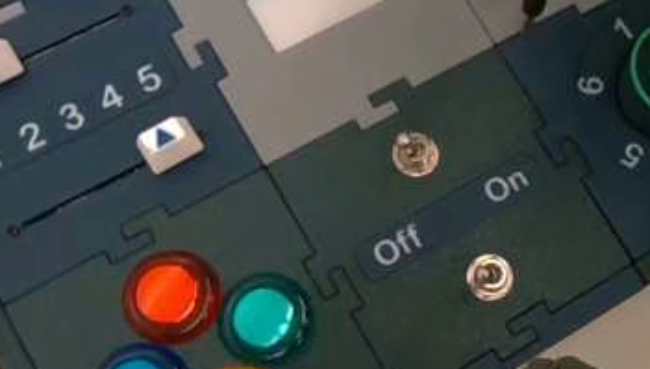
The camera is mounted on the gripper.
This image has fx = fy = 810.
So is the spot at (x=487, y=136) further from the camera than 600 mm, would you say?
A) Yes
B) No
B) No
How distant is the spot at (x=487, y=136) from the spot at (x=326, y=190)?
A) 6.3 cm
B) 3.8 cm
A) 6.3 cm
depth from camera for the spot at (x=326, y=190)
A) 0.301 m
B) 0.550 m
A) 0.301 m
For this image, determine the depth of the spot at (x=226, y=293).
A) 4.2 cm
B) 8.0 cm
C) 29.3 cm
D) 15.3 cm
C) 29.3 cm
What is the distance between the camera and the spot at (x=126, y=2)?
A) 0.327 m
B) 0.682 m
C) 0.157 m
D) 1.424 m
A) 0.327 m
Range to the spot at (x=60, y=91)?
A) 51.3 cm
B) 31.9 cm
B) 31.9 cm
